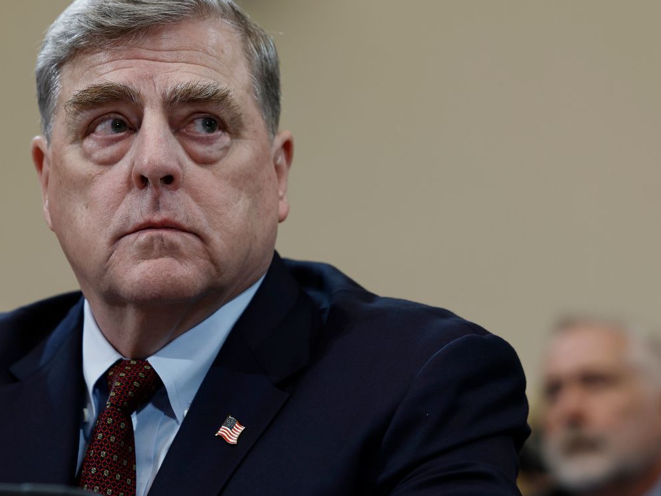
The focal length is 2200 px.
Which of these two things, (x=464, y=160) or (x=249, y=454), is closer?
(x=249, y=454)

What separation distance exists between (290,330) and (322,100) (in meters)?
5.56

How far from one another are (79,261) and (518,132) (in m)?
5.44

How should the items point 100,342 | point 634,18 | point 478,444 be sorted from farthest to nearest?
1. point 634,18
2. point 100,342
3. point 478,444

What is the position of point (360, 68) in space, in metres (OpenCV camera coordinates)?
(0.14, -0.82, 10.05)

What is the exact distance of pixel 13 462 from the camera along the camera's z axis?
4471 millimetres

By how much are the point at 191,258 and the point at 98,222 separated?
0.24 m

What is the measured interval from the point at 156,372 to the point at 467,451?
0.77 metres

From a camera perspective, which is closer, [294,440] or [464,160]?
[294,440]

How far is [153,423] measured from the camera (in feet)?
14.4

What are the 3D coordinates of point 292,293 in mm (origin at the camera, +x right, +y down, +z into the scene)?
(-83, 101, 4867)

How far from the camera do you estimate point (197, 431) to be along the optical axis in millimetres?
4203

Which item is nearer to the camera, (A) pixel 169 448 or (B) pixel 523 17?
(A) pixel 169 448

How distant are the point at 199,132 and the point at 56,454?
2.39 ft

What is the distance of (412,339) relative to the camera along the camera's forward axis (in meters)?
4.41

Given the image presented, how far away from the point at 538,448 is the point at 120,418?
4647 mm

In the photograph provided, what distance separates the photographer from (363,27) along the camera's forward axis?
33.1 feet

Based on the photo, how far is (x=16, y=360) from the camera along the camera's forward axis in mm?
5134

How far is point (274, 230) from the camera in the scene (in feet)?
15.9

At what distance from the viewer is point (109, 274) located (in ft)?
14.6

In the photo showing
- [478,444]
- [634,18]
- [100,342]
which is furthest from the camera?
[634,18]

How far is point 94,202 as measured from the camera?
4.50m

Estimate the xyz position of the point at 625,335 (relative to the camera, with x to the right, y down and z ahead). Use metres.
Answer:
(1.18, 0.35, 8.85)
